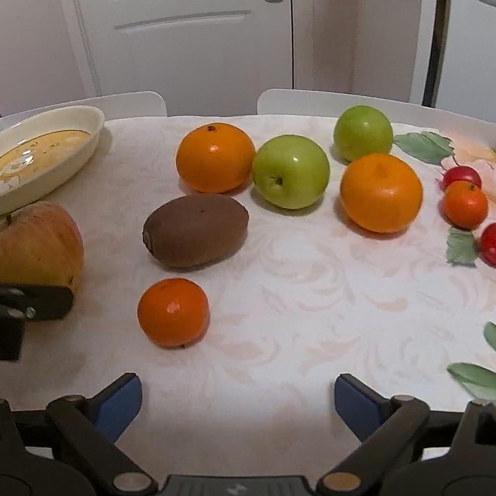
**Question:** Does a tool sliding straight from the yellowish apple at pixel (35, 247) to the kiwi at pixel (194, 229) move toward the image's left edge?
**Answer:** no

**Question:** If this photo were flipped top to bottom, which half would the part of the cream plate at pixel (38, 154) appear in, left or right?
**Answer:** left

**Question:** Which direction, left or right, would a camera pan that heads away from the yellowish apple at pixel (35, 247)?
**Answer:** right

